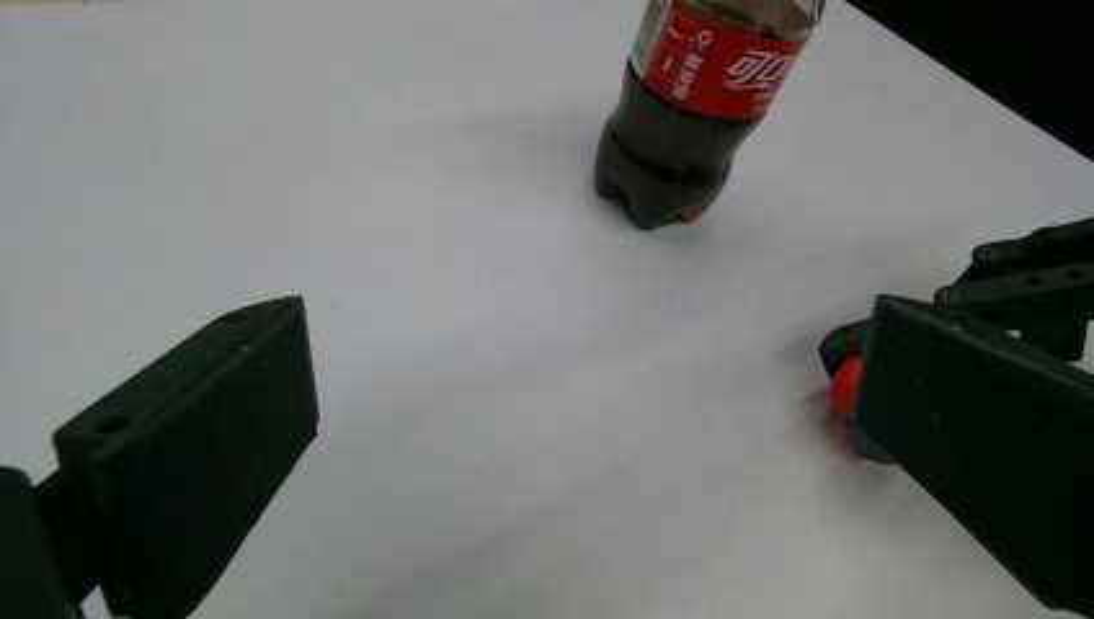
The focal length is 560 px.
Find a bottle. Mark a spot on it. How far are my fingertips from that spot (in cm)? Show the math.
Where the fingertips would meet: pixel (597, 319), depth ≈ 11.2 cm
Bottle: pixel (716, 50), depth ≈ 19.7 cm
Ahead = object depth − fingertip depth = 19.7 − 11.2 = 8.5 cm
Right of the fingertips ≈ 5.0 cm
Down from the fingertips ≈ -9.4 cm
Distance = √(ahead² + right² + down²) = √(8.5² + 5.0² + (-9.4)²) = 13.6 cm
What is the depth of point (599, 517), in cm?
17.9
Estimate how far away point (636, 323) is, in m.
0.232
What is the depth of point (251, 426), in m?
0.076
